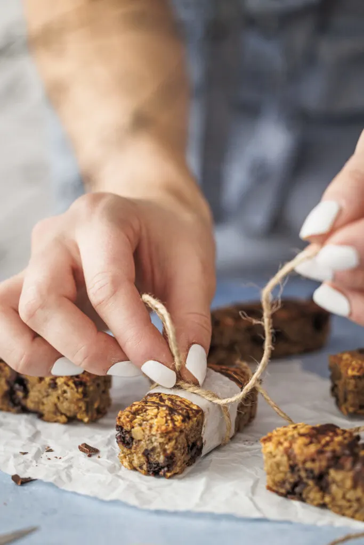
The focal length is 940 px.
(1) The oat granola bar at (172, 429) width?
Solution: 3.8 cm.
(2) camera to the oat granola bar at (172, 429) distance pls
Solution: 42.7 cm.
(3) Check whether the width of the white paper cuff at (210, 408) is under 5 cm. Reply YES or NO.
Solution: YES.
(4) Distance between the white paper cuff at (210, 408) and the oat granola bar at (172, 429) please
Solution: 2.8 cm.
